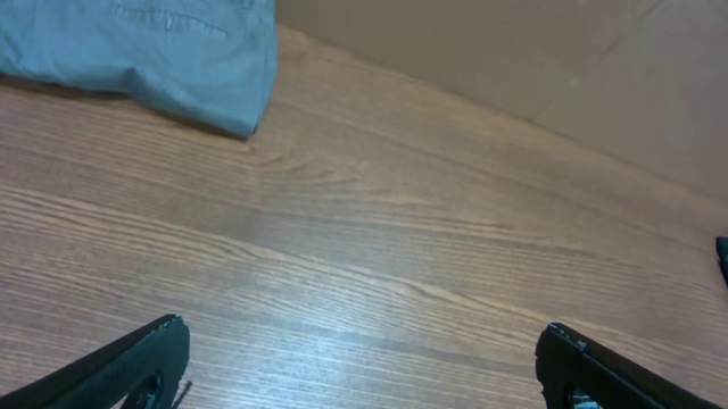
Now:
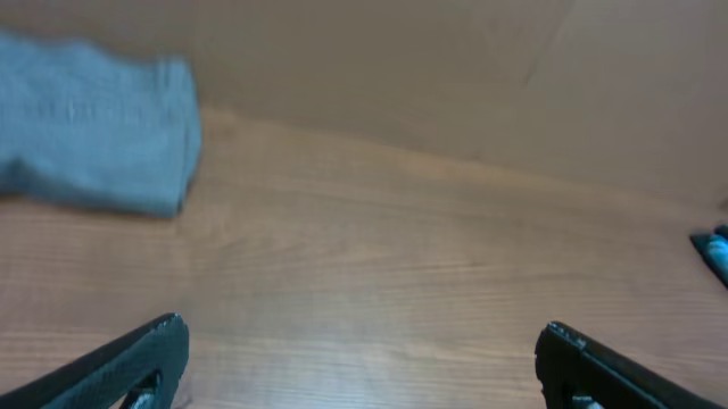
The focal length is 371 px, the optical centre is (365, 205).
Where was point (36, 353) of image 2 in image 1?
[148, 235]
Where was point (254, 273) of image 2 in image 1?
[310, 199]
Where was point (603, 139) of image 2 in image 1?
[667, 125]
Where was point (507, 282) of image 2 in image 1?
[525, 247]
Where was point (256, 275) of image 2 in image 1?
[312, 201]
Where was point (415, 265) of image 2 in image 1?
[447, 217]
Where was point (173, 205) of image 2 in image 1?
[251, 127]
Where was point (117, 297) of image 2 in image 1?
[203, 200]
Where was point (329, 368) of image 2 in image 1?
[360, 289]
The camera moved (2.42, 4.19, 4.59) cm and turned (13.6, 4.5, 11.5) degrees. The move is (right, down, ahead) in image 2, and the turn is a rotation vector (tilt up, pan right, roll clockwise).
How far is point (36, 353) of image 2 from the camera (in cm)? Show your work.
Match in image 1: (148, 235)
Lens distortion: small
Without the rotation = (148, 235) rotated by (-13.6, -4.5, -11.5) degrees = (112, 383)
Shift in x = 112 - 36 = 76 px
Pixels from centre = 112 - 365 = -253 px
Depth = (focal length * move right - pixels from centre * move ahead) / shift = (371 * 2.42 - (-253) * 4.59) / 76 = (897.82 - (-1161.27)) / 76 = 2059.09 / 76 = 27.1 cm
